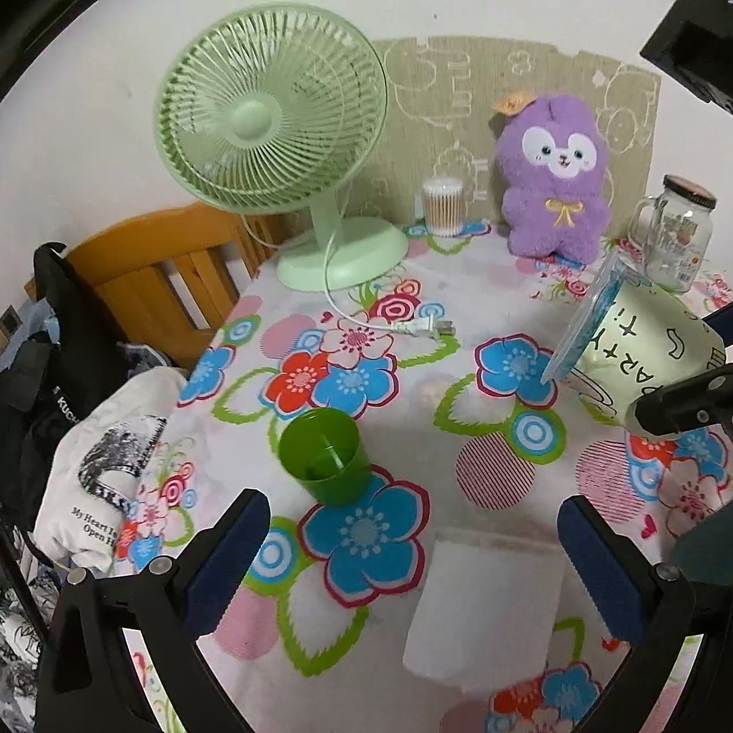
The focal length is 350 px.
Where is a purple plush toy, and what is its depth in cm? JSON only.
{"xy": [557, 186], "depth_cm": 31.2}
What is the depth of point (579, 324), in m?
0.119
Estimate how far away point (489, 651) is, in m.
0.111
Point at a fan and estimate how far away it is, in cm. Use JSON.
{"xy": [272, 119], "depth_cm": 19.0}
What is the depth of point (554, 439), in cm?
23.5
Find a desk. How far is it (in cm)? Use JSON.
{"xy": [407, 395], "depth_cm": 27.2}
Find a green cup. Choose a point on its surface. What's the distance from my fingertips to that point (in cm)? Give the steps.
Where the fingertips would meet: at (410, 483), depth ≈ 13.1 cm
Green cup: at (326, 457), depth ≈ 23.6 cm
Forward = object depth − fingertip depth = 23.6 − 13.1 = 10.5 cm
Right of the fingertips ≈ -6.0 cm
Down from the fingertips ≈ 1.0 cm
Total distance = √(forward² + right² + down²) = √(10.5² + (-6.0)² + 1.0²) = 12.1 cm
